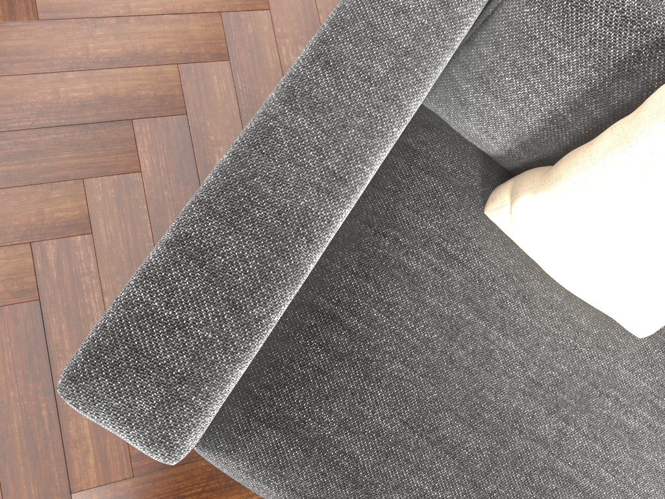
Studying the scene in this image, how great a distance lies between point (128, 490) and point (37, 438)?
0.77ft

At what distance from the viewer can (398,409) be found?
110 centimetres

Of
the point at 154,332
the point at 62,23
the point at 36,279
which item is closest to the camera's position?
the point at 154,332

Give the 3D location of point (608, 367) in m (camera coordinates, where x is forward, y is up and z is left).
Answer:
(1.25, -0.23, -0.60)

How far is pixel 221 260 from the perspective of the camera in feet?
2.60

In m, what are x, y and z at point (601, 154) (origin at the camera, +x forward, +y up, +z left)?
(0.95, 0.18, -0.44)

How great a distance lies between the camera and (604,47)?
3.12 feet

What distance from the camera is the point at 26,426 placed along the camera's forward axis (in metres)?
1.28

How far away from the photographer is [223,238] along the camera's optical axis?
31.4 inches

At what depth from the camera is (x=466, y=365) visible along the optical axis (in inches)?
45.6

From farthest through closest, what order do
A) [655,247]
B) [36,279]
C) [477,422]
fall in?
[36,279], [477,422], [655,247]

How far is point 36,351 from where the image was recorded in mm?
1302

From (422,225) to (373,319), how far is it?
0.73 ft

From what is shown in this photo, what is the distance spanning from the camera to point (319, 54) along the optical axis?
2.88 feet

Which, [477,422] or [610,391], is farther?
[610,391]

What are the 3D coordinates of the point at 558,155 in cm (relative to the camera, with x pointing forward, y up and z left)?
(112, 21, -44)

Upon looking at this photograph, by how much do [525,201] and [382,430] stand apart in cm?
52

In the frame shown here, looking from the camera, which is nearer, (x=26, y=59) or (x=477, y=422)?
(x=477, y=422)

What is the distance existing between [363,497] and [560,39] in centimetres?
89

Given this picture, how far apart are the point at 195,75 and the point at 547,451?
121cm

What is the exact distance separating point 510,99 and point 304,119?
0.46m

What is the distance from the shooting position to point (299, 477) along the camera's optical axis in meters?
1.06

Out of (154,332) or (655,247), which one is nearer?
(154,332)
